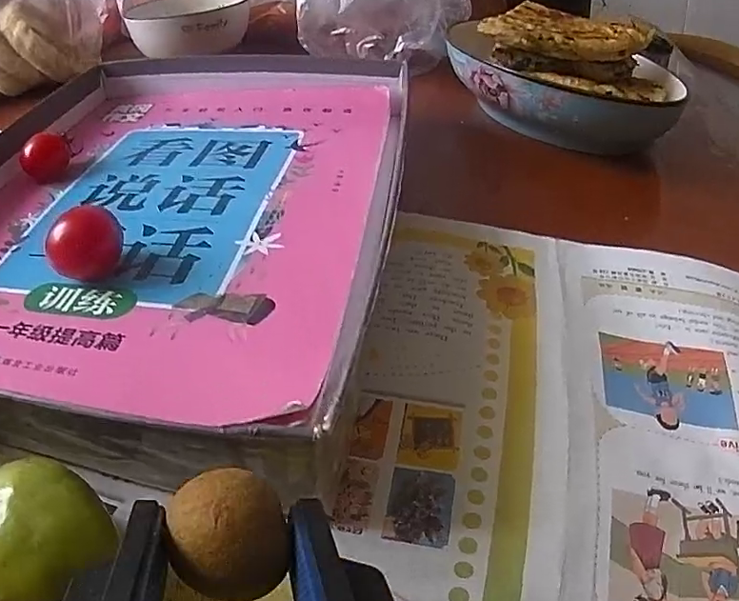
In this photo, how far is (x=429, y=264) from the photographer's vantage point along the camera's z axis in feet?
0.837

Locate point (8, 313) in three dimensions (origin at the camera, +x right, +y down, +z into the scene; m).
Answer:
(-0.145, 0.003, 0.205)

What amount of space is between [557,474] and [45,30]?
1.712ft

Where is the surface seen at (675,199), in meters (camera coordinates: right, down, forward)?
(0.200, -0.068, 0.338)

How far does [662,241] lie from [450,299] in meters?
0.146

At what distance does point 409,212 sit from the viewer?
290 mm

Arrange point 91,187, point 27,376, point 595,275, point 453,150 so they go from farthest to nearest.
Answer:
point 453,150 → point 91,187 → point 595,275 → point 27,376

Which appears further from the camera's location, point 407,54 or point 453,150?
point 407,54

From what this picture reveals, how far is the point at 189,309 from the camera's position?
0.686 ft

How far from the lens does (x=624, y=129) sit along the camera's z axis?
0.338 m

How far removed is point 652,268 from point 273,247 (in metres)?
0.180

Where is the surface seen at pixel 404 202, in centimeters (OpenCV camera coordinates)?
(1.9, -5.0, 29.7)

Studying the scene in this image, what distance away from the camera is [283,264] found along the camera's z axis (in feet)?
0.763

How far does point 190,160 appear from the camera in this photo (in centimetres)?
30.8

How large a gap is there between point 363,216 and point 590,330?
0.363ft

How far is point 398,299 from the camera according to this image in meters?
0.237

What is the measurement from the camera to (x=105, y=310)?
0.208 metres

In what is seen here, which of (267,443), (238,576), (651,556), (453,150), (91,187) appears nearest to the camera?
(238,576)

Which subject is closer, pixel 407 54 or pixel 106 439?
pixel 106 439

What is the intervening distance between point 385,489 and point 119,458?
0.257ft

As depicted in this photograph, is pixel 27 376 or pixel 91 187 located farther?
pixel 91 187

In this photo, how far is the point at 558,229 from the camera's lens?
0.953ft

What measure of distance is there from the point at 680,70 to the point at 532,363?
1.993ft
